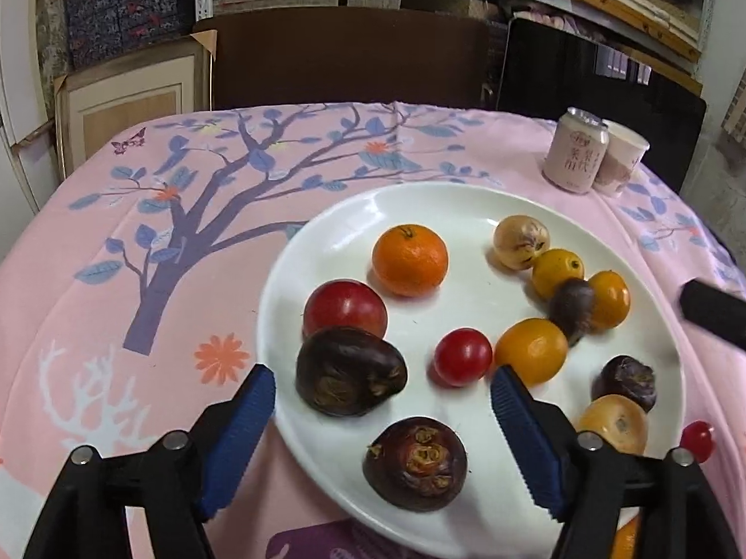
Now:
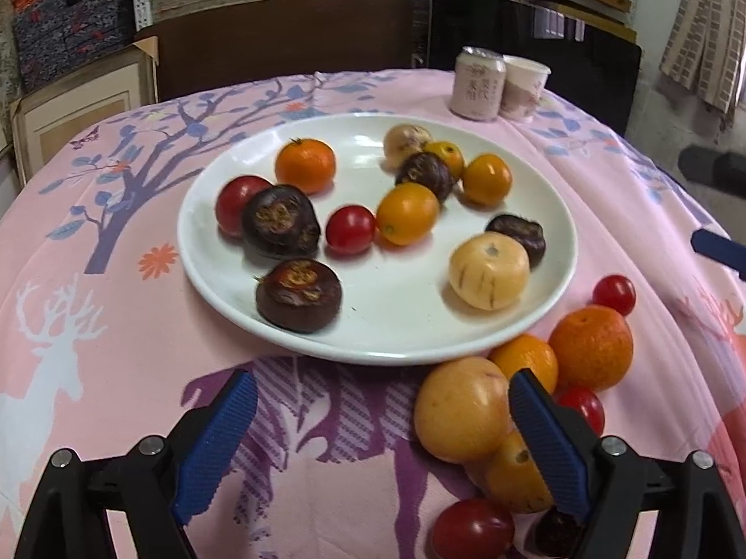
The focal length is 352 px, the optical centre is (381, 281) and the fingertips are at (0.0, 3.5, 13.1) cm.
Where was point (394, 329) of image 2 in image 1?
[512, 509]
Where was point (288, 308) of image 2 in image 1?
[408, 492]
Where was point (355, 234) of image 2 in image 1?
[471, 367]
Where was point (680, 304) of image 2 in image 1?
[745, 440]
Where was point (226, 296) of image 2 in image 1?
[312, 449]
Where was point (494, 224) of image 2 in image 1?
[614, 370]
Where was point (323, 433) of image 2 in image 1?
out of view
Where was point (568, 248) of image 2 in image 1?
[677, 403]
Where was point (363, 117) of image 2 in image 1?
[466, 189]
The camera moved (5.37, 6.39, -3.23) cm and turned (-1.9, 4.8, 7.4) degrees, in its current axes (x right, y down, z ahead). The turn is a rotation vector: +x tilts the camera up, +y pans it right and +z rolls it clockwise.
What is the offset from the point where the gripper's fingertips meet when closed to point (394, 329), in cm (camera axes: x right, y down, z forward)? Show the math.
Same point in image 1: (512, 509)
Lens distortion: too large to triangulate
Depth by eye: about 17.3 cm
Right of the camera = (x - centre x) * depth / focal length = (394 - 381) * 17.3 / 352 = 0.6 cm
Down from the camera = (y - centre y) * depth / focal length = (329 - 281) * 17.3 / 352 = 2.4 cm
Offset = (right, down, depth) - fingertips = (0.6, 2.4, 17.3) - (0.0, 3.5, 13.1) = (0.6, -1.1, 4.2) cm
Is that point where the fingertips would close? no
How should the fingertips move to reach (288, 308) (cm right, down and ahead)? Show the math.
Same point in image 1: (408, 492)
Lens distortion: too large to triangulate
Depth by eye: about 15.1 cm
Right of the camera = (x - centre x) * depth / focal length = (288 - 381) * 15.1 / 352 = -4.0 cm
Down from the camera = (y - centre y) * depth / focal length = (308 - 281) * 15.1 / 352 = 1.2 cm
Offset = (right, down, depth) - fingertips = (-4.0, 1.2, 15.1) - (0.0, 3.5, 13.1) = (-4.0, -2.3, 2.0) cm
Is that point where the fingertips would close? no
